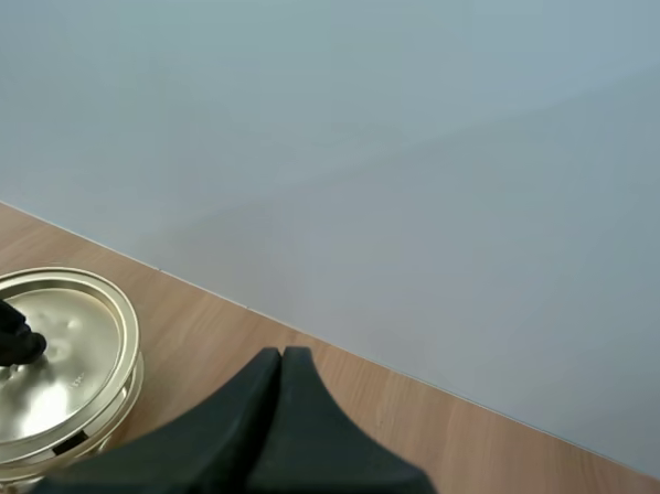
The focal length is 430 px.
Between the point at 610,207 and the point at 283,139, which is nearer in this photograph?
the point at 610,207

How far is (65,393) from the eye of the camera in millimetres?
342

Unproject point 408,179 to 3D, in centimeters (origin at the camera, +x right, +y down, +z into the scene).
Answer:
(6.9, -5.9, 37.3)

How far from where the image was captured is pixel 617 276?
0.353 m

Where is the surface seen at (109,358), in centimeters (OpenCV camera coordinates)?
(-18.9, 9.6, 36.6)

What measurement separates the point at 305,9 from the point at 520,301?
0.317 metres

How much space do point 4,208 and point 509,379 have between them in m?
0.739

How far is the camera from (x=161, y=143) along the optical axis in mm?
458

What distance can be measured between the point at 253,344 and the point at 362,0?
39.3cm

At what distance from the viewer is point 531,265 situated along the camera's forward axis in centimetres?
37.7

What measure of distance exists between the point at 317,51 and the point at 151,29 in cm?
16.0

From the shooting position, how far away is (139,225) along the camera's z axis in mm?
557

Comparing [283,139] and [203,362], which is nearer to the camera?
[283,139]

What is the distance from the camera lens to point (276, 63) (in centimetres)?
35.7

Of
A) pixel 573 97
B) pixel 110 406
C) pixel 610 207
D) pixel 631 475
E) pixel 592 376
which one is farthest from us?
pixel 631 475

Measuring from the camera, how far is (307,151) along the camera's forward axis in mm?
395

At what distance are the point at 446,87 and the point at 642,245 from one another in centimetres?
19.8

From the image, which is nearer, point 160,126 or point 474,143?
point 474,143

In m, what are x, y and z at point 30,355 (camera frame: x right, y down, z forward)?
(-0.235, 0.086, 0.334)

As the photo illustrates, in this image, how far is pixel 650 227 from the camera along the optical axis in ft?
1.054

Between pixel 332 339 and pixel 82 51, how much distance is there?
417mm

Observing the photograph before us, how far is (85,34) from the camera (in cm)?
41.1

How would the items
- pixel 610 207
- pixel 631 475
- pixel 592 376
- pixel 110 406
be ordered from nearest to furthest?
1. pixel 610 207
2. pixel 110 406
3. pixel 592 376
4. pixel 631 475
